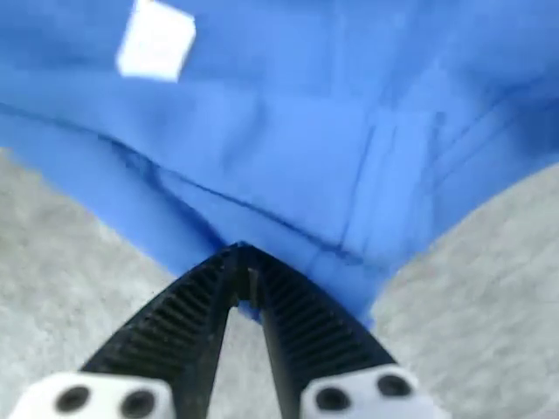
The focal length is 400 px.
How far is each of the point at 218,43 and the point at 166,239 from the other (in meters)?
0.070

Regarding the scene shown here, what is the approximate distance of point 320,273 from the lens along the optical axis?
0.484 ft

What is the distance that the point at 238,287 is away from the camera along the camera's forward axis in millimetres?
125

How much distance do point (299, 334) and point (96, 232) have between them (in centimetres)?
10.0

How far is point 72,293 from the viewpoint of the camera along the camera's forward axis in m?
0.171

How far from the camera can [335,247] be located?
0.145 metres

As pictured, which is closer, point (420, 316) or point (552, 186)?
point (552, 186)

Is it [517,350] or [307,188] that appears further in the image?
[517,350]

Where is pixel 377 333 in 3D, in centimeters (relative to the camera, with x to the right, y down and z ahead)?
(4.5, 5.7, 17.3)

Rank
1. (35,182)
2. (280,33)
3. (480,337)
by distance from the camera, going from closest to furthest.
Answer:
1. (280,33)
2. (35,182)
3. (480,337)

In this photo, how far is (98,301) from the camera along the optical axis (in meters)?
0.173

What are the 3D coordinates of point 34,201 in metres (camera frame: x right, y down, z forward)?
(-0.090, -0.001, 0.150)

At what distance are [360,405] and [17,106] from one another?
137mm

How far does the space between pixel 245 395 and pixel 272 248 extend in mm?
94

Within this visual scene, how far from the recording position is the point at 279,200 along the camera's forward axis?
0.142m

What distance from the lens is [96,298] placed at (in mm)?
172

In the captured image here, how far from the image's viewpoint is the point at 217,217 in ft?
0.476

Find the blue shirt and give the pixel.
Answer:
(289, 113)
